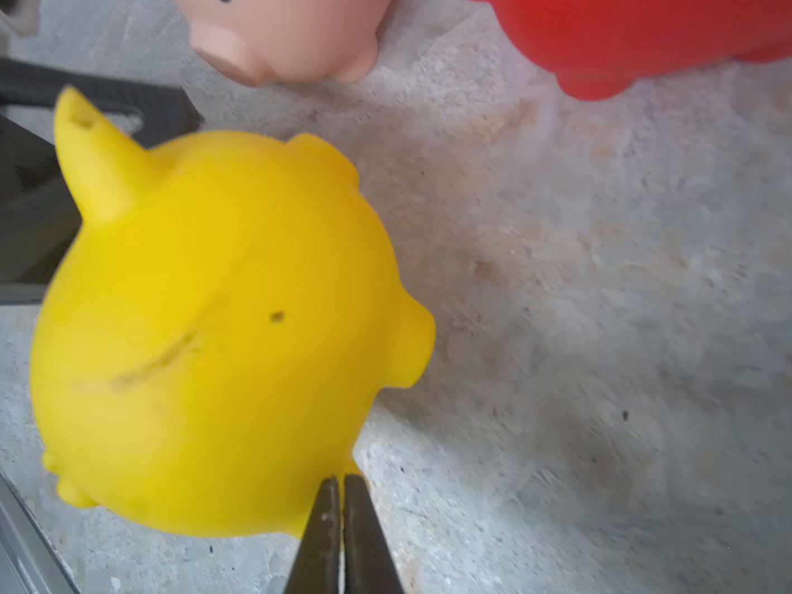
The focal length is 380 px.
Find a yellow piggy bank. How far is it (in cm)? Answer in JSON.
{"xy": [232, 321], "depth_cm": 8.1}
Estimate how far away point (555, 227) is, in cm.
15.0
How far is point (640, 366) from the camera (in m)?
0.132
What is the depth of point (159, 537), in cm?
21.4
